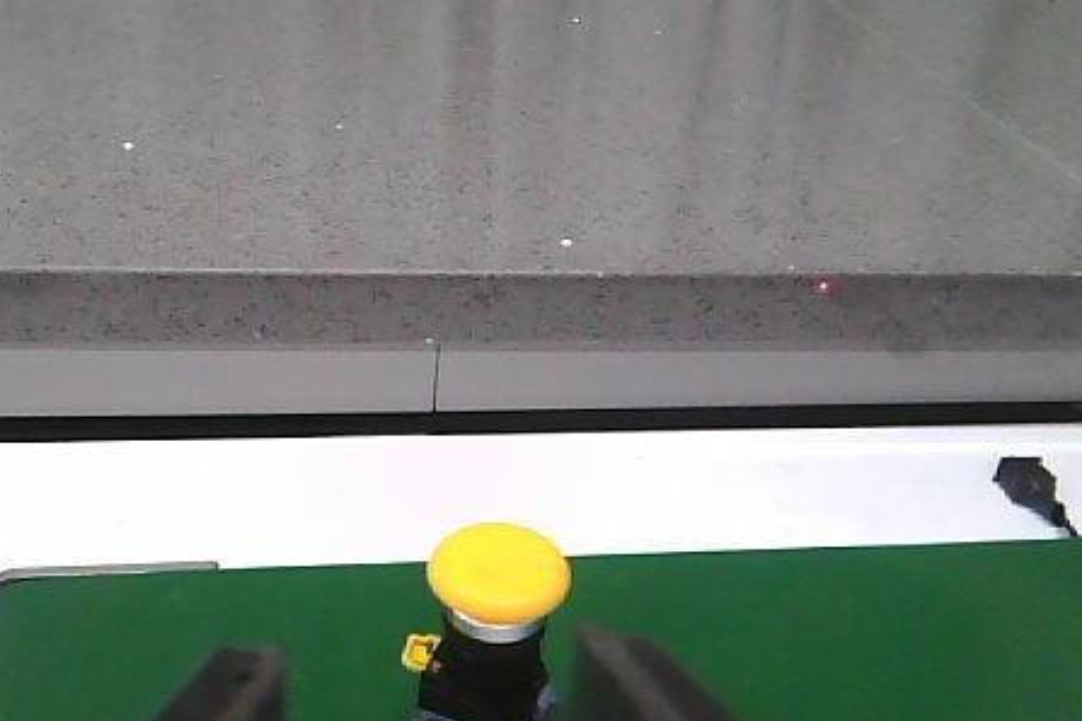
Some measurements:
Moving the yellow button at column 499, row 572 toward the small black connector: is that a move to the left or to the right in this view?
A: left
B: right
B
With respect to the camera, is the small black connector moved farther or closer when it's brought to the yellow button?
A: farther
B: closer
B
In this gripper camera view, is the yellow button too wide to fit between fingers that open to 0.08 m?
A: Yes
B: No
B
